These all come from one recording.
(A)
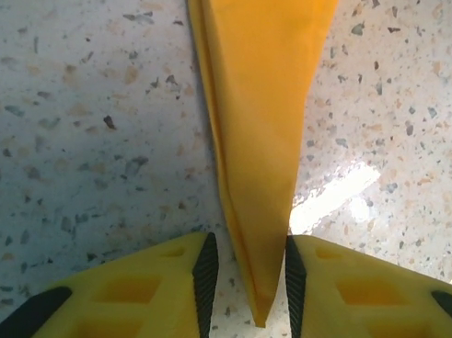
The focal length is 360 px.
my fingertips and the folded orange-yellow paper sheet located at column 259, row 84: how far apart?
The fingertips are 4.3 cm from the folded orange-yellow paper sheet located at column 259, row 84.
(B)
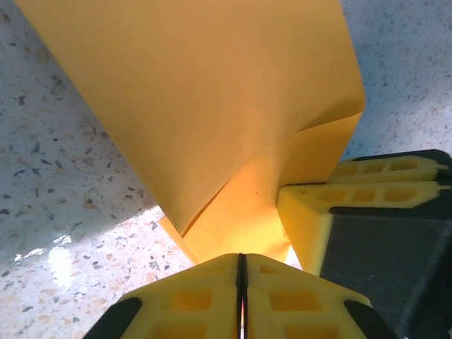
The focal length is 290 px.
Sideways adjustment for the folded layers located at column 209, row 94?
Approximately 1.3 cm left.
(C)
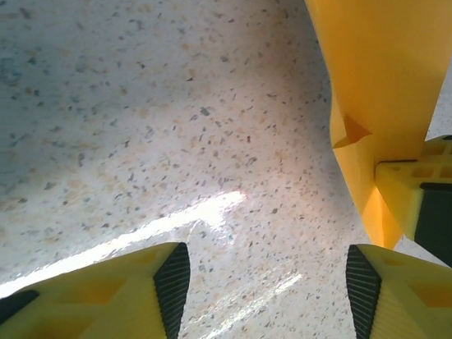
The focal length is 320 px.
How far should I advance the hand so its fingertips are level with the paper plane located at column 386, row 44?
About 7.0 cm along the axis.
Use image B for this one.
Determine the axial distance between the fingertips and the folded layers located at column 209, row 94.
3.8 cm forward.
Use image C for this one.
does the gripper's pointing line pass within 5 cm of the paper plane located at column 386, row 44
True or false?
False
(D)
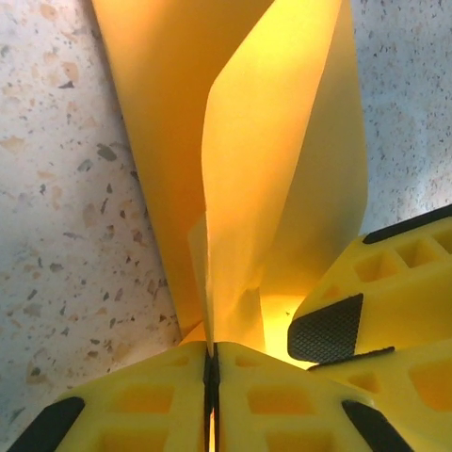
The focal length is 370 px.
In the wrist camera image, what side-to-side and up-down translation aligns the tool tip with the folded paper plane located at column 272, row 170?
Correction is 1.8 cm right and 3.6 cm up.
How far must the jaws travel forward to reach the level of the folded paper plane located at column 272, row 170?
4.1 cm ahead.
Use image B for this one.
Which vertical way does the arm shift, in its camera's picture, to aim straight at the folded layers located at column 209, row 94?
Go up to aim at the folded layers located at column 209, row 94.
